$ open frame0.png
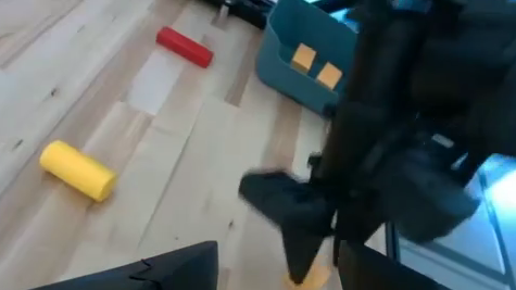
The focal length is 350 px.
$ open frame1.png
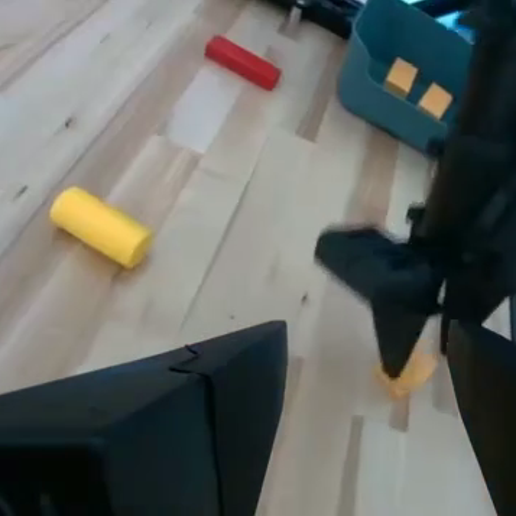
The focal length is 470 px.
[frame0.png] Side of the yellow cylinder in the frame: left.
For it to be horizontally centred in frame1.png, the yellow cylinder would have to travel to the right.
